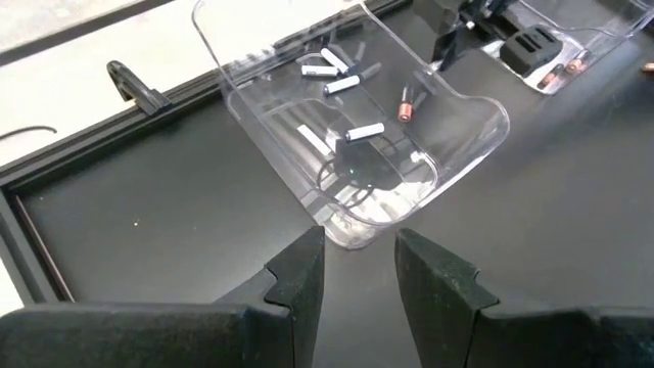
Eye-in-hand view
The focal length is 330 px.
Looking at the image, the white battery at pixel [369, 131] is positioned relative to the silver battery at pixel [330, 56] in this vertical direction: down.
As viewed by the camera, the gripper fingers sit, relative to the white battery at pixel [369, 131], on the left.
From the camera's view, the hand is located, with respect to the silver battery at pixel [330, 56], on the right.
